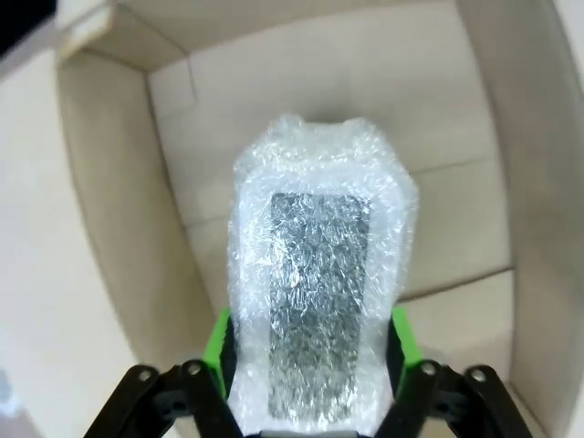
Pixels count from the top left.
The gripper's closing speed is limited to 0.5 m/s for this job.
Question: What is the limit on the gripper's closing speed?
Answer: 0.5 m/s

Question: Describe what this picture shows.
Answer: A gripper with black and green fingers is at a bubble-wrapped item, above an open cardboard box.

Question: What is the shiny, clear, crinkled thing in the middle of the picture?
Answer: It is an item wrapped in bubble wrap, with a dark grey rectangle showing through.

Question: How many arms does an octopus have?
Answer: Eight arms

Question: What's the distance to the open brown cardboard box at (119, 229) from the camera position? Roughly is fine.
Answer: From the viewpoint of this photo, the open brown cardboard box at (119, 229) is 164 mm away.

